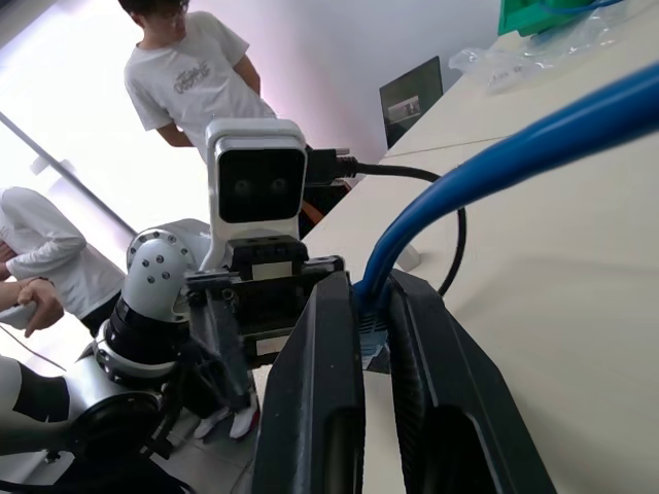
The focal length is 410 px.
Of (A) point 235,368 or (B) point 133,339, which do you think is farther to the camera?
(B) point 133,339

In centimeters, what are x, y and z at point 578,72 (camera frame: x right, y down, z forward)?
(28.4, -19.7, 44.3)

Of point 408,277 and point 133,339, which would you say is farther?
point 133,339

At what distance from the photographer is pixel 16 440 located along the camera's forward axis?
0.849ft

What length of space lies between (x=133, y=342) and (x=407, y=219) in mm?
276

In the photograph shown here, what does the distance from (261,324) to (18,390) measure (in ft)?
0.634

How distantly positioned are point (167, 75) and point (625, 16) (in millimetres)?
960

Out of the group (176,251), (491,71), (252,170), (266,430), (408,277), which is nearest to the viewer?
(266,430)

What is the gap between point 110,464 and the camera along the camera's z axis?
0.302 meters

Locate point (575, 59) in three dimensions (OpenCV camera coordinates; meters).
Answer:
(0.294, -0.222, 0.464)

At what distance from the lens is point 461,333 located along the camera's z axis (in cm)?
6.9

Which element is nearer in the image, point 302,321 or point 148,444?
point 302,321

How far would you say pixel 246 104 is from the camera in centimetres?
108.0

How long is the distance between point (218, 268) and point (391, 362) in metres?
0.151

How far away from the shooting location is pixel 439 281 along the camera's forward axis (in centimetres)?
32.7

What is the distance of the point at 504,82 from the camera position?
1.844 feet

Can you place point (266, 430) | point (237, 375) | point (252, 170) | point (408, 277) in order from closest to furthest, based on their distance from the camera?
1. point (266, 430)
2. point (408, 277)
3. point (237, 375)
4. point (252, 170)

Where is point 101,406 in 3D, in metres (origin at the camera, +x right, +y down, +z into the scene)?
(-0.161, 0.114, 0.287)

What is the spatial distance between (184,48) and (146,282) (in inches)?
37.38

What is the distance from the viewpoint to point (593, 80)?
406 millimetres

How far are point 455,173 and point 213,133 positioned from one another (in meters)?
0.144

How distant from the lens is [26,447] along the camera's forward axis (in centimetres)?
26.6

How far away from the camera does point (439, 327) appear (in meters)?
0.070
